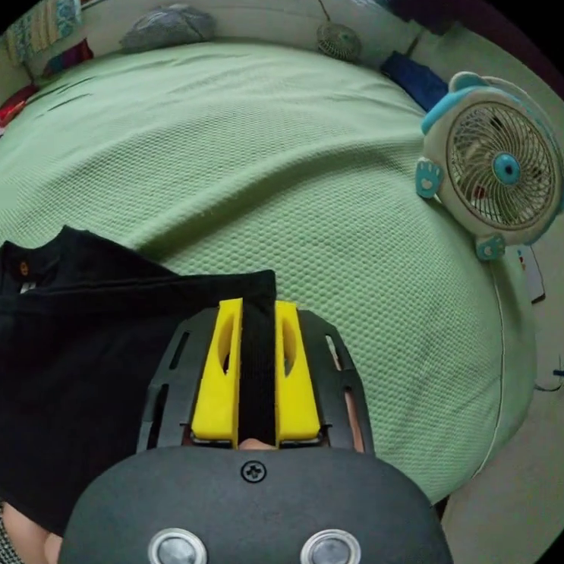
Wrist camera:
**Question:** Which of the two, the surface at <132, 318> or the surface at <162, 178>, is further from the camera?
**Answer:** The surface at <162, 178>.

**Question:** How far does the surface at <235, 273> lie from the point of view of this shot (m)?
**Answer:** 0.171m.

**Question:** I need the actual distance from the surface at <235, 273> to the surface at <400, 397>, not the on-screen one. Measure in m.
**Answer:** 0.197m.

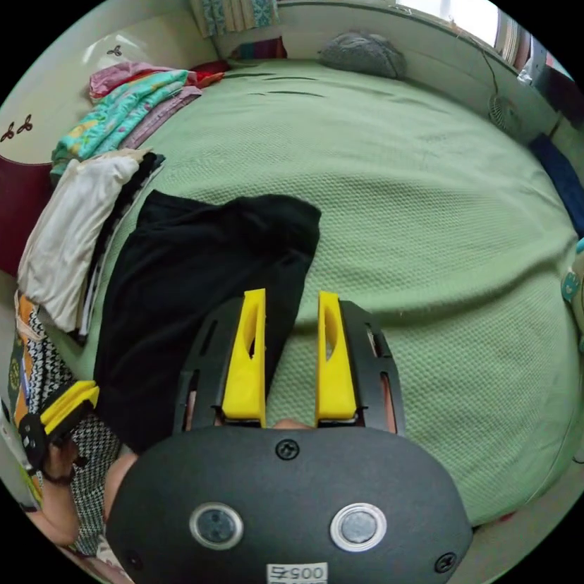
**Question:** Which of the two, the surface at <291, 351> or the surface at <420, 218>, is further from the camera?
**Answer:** The surface at <420, 218>.

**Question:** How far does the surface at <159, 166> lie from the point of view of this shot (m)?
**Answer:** 0.312m.

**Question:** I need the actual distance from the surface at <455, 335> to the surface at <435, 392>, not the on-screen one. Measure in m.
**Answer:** 0.068m.

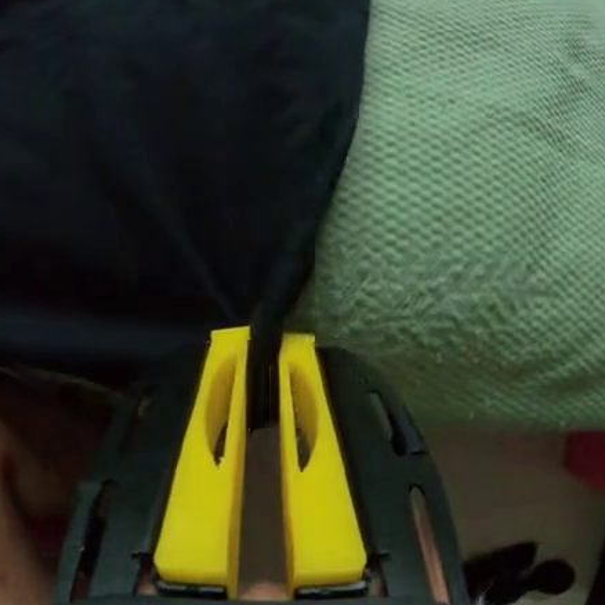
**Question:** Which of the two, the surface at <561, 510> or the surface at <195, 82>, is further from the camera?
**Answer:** The surface at <561, 510>.

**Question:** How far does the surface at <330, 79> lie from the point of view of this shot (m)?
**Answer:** 0.191m.

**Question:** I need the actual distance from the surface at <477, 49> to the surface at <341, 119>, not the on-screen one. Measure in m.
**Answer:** 0.122m.

